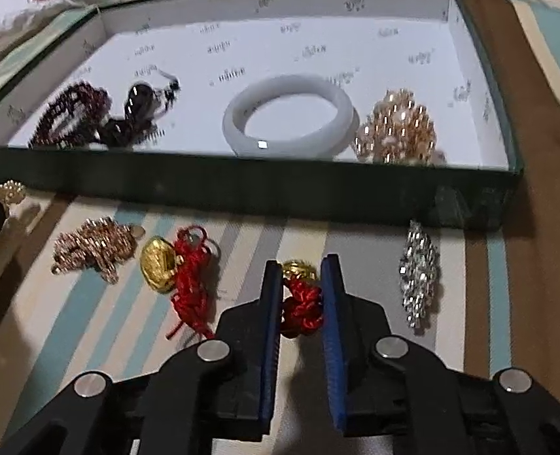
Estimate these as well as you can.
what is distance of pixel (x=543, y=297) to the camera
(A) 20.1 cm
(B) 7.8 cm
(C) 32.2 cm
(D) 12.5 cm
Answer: D
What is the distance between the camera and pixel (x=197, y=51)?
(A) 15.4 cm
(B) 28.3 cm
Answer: B
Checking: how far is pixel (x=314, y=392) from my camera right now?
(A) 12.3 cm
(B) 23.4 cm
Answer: A
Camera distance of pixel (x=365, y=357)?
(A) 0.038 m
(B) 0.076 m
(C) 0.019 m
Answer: B
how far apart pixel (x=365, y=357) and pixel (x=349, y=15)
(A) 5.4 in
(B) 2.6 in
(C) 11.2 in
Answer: C
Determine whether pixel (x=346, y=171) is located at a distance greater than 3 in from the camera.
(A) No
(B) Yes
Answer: B
